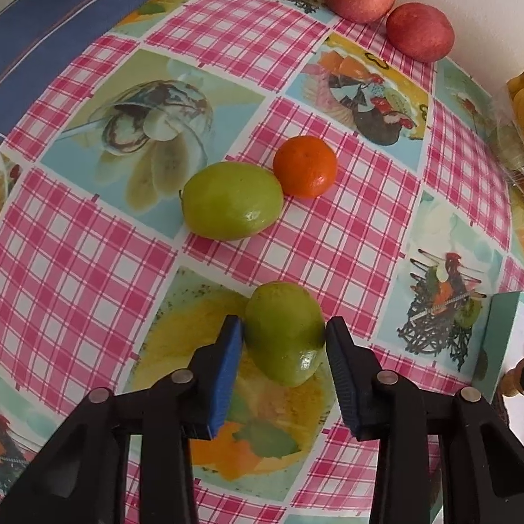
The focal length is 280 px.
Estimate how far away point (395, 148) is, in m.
0.192
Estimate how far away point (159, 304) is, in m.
0.135
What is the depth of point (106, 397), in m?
0.062
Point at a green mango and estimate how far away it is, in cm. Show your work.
Position in the image: (230, 200)
Opposite edges: (182, 209), (282, 191)
Size in the image = √((282 − 182)² + (209 − 191)²) = 102 px
Actual size ≈ 4.8 cm
Depth = focal length × actual size ÷ size in the image = 280 × 4.8 ÷ 102 = 13.2 cm
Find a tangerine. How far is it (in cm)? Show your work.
Position in the image: (305, 165)
Opposite edges: (273, 166), (337, 166)
Size in the image = 337 − 273 = 64 px
Actual size ≈ 3.5 cm
Depth = focal length × actual size ÷ size in the image = 280 × 3.5 ÷ 64 = 15.3 cm
